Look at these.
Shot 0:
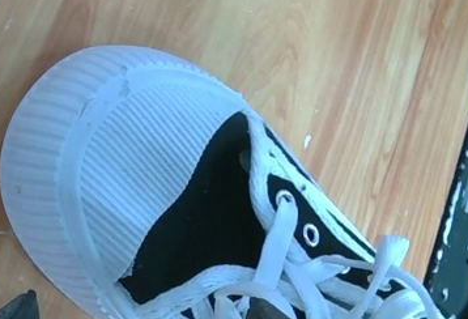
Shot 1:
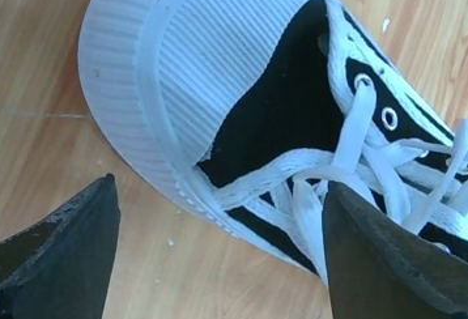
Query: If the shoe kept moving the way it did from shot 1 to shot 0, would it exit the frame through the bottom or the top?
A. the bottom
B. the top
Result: A
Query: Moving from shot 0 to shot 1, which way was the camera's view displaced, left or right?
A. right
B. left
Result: B
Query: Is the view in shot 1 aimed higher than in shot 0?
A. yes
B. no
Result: B
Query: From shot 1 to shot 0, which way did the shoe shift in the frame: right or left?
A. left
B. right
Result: A
